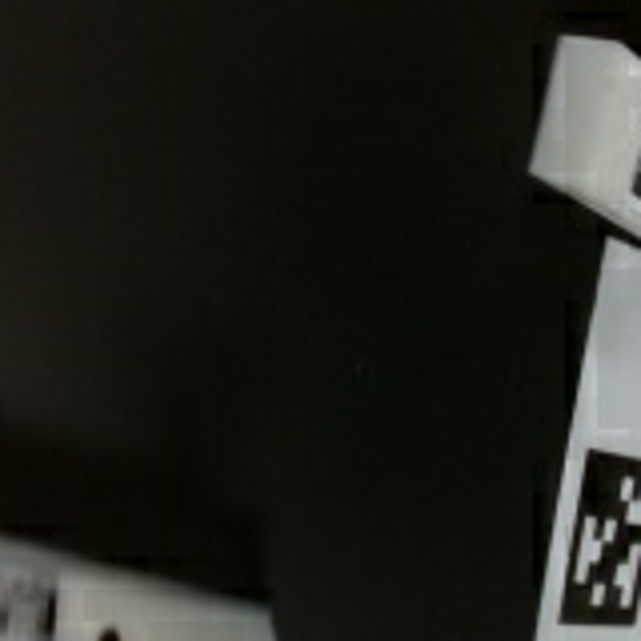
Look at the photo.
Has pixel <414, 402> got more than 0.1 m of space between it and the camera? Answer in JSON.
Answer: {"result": true}
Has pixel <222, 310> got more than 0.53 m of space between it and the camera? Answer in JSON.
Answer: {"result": false}
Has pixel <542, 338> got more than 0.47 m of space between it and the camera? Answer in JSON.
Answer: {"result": false}
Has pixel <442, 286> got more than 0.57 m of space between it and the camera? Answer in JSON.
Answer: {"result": false}
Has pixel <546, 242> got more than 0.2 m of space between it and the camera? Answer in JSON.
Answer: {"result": true}
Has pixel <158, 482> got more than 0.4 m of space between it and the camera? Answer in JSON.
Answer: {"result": false}
